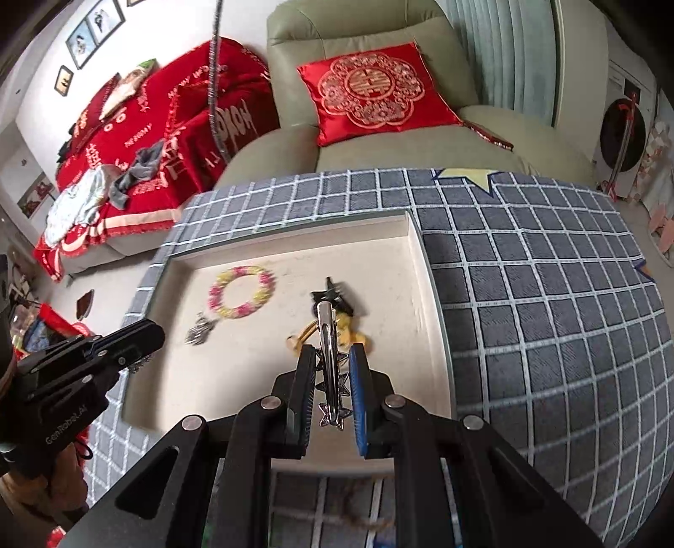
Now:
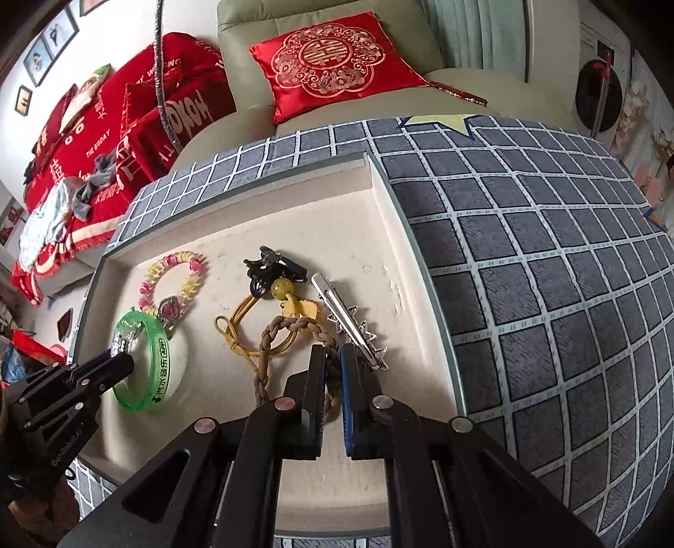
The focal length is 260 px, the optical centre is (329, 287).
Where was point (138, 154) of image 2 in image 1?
[185, 156]
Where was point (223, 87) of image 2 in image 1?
[268, 99]
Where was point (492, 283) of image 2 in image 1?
[486, 318]
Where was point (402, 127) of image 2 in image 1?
[436, 179]
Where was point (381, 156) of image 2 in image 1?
[417, 208]
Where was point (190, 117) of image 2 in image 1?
[235, 126]
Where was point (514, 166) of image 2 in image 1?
[521, 224]
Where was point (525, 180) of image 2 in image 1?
[528, 237]
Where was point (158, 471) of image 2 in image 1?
on the gripper
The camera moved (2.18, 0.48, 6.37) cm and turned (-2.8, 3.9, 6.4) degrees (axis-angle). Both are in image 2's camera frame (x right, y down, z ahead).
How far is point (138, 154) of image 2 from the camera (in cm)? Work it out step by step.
In image 1: (185, 156)
Lens distortion: too large to triangulate
Estimated depth ~ 52.7 cm
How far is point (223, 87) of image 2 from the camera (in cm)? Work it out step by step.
In image 1: (268, 99)
Lens distortion: too large to triangulate
Estimated depth ~ 85.2 cm
